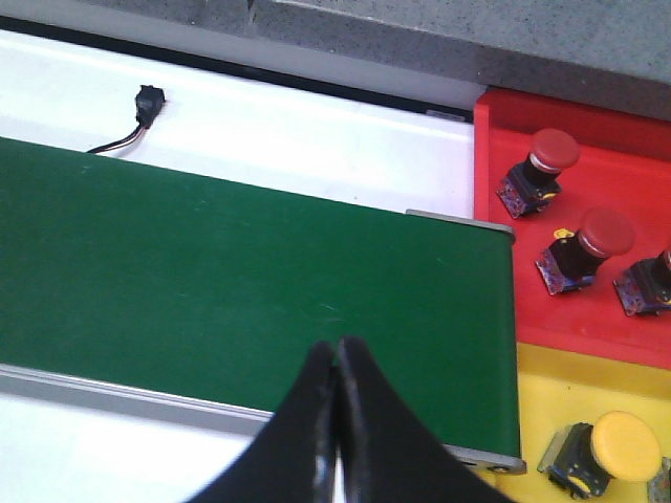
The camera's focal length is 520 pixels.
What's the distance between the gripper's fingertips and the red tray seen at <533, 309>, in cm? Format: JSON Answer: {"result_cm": 32.8}
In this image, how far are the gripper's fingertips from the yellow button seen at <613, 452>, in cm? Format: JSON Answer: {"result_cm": 23.6}
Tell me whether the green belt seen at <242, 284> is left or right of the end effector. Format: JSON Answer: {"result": "left"}
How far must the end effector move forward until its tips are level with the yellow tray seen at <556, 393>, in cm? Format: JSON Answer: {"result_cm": 21.4}
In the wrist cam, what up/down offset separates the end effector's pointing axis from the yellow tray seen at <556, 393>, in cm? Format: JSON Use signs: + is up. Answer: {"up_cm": -16.3}
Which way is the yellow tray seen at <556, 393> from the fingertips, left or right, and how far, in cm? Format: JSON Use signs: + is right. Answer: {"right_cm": 15.6}
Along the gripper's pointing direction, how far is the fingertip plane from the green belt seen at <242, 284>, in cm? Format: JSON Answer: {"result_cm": 18.9}
